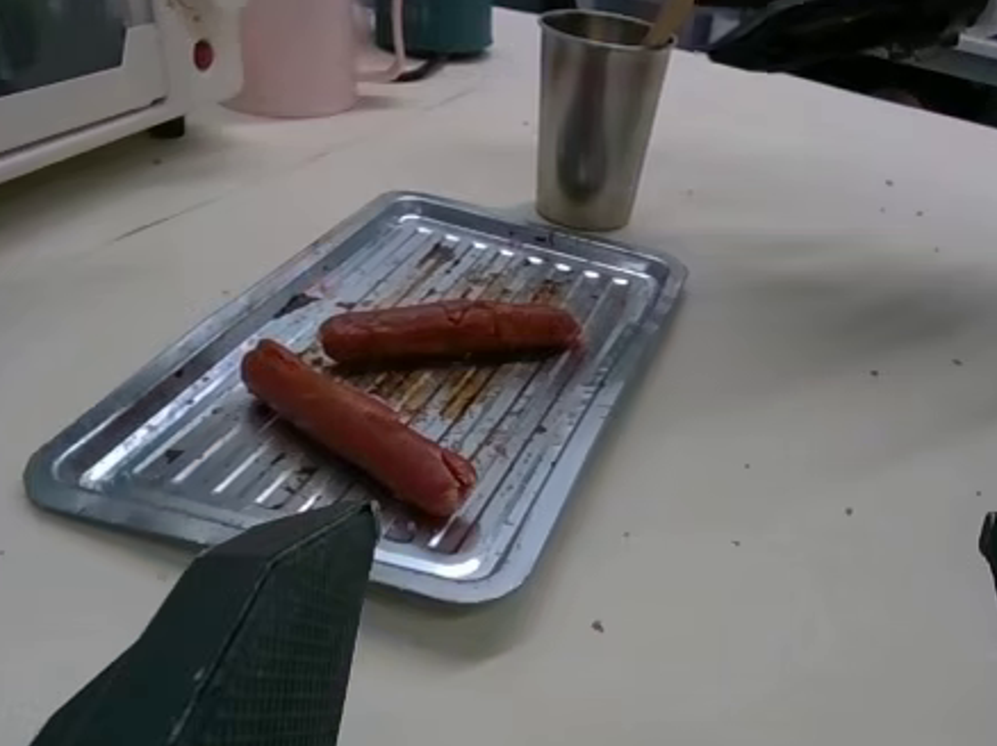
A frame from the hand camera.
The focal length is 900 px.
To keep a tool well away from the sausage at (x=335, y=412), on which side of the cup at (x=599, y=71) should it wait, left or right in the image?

Right.

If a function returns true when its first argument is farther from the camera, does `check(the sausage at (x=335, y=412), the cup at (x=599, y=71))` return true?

No.

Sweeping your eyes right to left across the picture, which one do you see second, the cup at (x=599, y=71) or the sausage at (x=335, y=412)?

The sausage.

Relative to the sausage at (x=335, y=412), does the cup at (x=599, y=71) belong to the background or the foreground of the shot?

The background.

